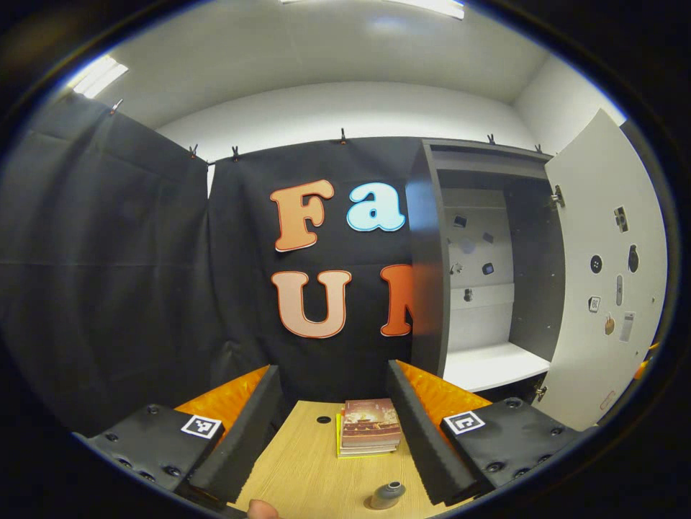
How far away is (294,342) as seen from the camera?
0.908 m

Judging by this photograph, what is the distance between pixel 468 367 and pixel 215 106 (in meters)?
2.594

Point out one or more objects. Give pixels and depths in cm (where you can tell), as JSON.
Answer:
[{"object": "small grey bottle", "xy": [387, 494]}, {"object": "wooden table", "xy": [302, 476]}, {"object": "cabinet", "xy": [481, 273], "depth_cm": 68.2}]

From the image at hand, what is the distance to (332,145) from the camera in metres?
0.954

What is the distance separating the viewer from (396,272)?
0.839 meters

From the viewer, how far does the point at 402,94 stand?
1.224 metres

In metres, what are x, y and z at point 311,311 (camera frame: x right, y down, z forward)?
(-0.136, 0.239, 0.895)

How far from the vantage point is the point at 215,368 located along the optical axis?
2.470 feet

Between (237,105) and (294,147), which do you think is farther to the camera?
(237,105)

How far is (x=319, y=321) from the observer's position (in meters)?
0.887

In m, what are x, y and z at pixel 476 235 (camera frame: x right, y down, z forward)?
(0.452, -0.094, 0.696)

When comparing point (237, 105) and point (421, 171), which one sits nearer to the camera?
point (421, 171)

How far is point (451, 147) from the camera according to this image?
16.87 inches

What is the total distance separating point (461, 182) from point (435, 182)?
0.254m

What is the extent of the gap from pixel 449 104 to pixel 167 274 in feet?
6.727

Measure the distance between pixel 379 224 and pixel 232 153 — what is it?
908mm

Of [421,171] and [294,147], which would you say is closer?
[421,171]

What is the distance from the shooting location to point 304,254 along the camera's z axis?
91.4cm
